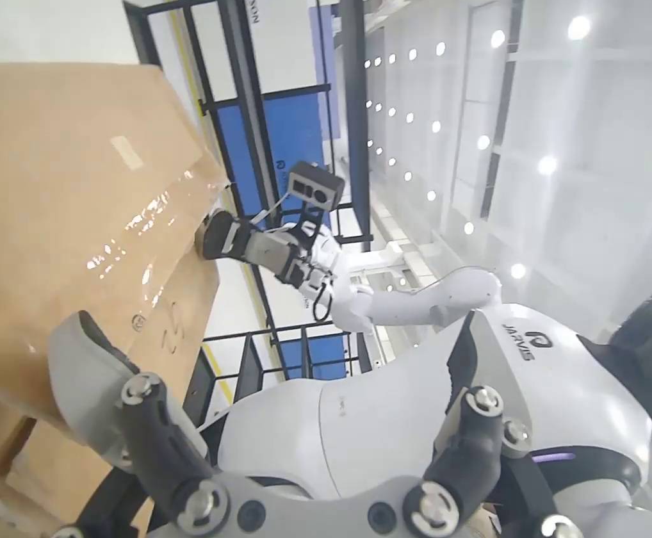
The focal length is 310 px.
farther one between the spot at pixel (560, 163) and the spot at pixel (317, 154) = The spot at pixel (560, 163).
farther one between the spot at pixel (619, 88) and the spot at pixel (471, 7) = The spot at pixel (471, 7).
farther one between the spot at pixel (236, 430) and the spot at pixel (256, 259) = The spot at pixel (236, 430).
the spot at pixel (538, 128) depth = 13.9ft.
